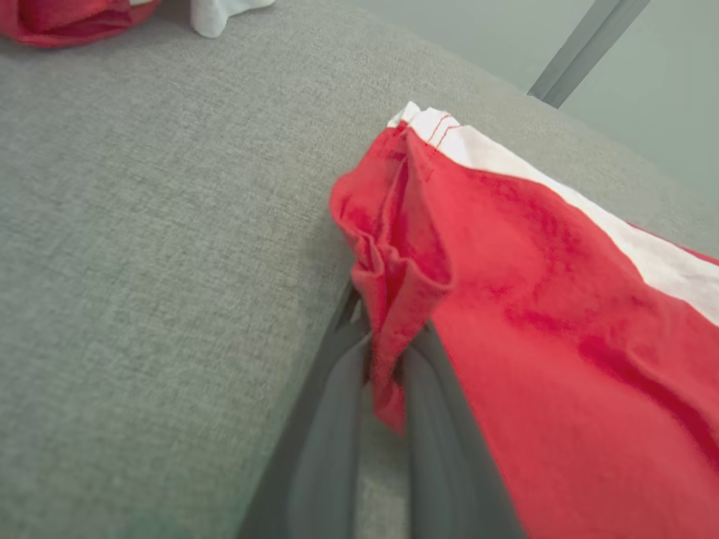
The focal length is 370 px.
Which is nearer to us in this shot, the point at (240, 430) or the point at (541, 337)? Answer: the point at (240, 430)
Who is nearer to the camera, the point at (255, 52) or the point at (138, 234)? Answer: the point at (138, 234)
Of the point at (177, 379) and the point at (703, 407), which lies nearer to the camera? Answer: the point at (177, 379)
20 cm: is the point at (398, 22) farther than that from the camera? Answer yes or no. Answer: yes
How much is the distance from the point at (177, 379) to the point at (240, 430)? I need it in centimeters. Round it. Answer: around 2 cm
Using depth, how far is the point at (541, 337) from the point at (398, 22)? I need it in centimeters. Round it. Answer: around 61 cm
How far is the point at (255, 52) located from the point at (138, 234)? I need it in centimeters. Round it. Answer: around 13 cm
